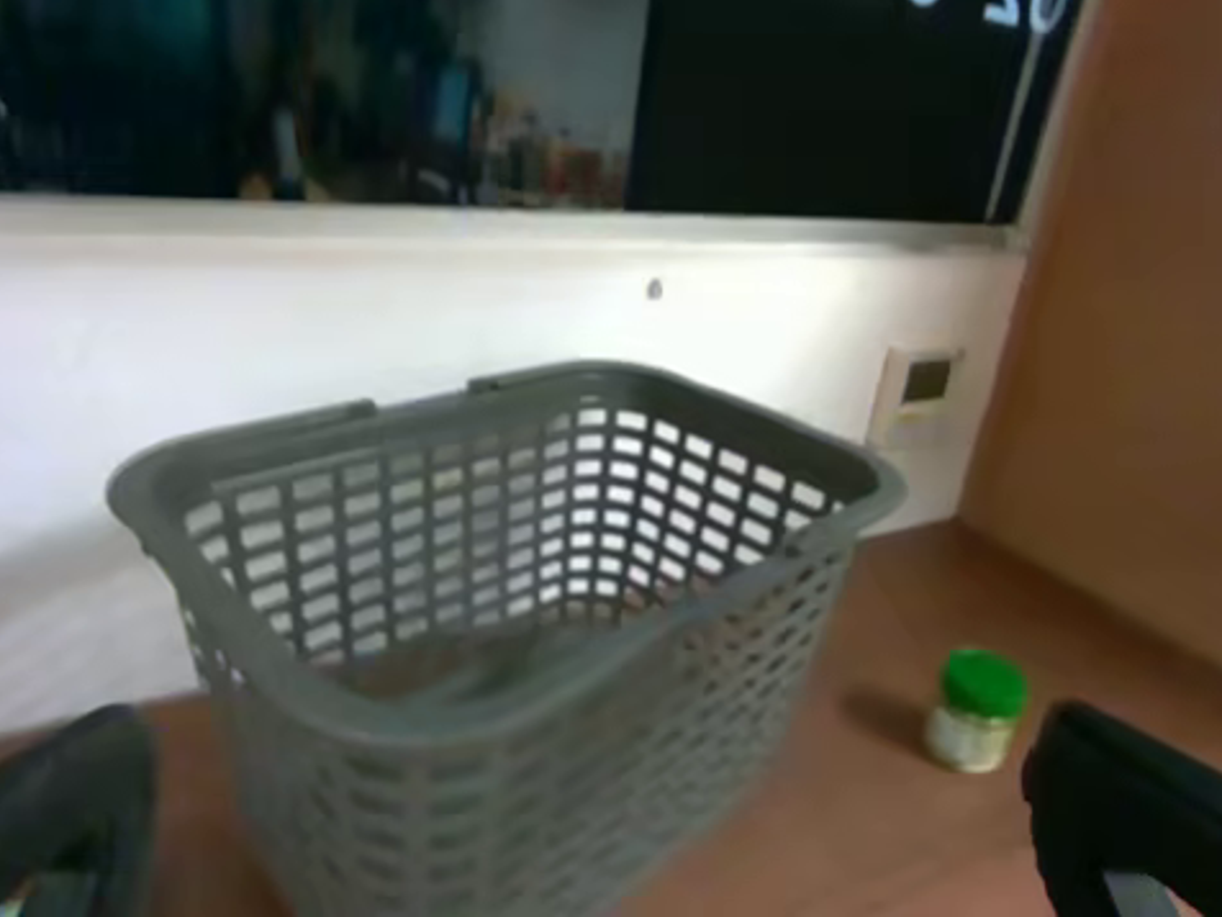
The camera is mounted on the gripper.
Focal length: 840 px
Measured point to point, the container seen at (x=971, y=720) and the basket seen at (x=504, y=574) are 16.0 inches apart.
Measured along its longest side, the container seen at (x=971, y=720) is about 4.0 inches.
